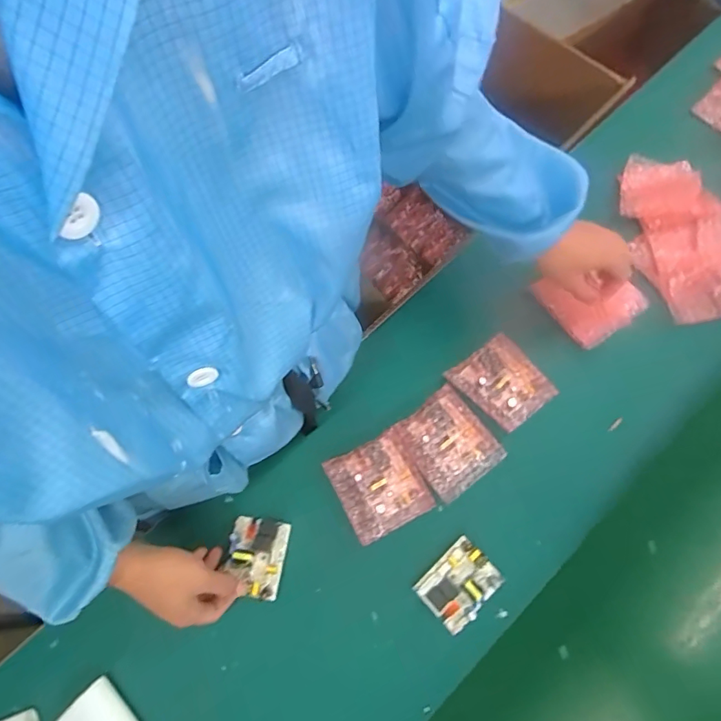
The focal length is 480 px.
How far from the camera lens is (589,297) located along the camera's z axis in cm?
55.3

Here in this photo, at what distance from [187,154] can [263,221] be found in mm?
68

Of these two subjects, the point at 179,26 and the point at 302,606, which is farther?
the point at 302,606

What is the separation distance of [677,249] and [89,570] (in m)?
0.751

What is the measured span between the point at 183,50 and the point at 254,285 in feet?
0.473

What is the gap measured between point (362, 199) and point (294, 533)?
417mm

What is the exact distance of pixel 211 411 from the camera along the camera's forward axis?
13.74 inches

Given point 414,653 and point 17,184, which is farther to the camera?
point 414,653

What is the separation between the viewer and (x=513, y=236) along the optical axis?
48.3 cm

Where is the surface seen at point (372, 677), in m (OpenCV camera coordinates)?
(0.012, 0.336, 0.515)

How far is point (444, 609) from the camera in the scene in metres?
0.528

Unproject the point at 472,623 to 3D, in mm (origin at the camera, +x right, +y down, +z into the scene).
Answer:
(121, 286, 531)

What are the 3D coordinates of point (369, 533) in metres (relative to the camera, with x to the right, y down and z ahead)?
(0.010, 0.194, 0.540)

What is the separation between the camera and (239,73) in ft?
0.729

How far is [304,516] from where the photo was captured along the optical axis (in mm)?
577

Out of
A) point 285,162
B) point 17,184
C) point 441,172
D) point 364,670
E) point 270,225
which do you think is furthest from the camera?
point 364,670

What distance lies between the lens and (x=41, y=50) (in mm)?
146

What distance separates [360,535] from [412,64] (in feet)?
1.482

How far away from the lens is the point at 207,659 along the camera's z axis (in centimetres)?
52.5

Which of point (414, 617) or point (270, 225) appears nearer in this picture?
point (270, 225)

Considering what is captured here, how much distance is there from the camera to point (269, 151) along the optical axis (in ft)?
0.867

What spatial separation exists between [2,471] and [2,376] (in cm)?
4.5

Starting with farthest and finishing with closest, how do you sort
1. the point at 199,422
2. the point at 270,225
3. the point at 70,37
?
the point at 199,422 > the point at 270,225 > the point at 70,37
